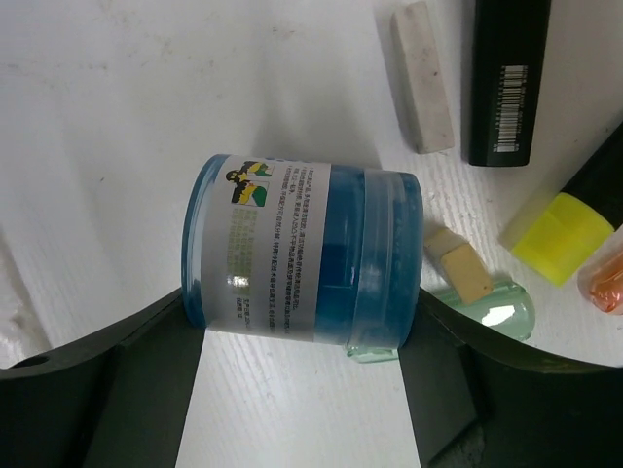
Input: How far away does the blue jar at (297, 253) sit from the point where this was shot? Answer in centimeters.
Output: 10.3 cm
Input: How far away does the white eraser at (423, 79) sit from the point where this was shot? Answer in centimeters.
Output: 14.3 cm
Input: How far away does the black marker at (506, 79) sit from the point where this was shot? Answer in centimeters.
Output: 14.5 cm
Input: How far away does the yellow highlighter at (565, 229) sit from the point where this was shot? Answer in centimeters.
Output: 15.5 cm
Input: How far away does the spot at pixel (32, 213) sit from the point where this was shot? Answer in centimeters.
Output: 18.4 cm
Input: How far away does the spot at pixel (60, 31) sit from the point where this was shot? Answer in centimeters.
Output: 16.5 cm
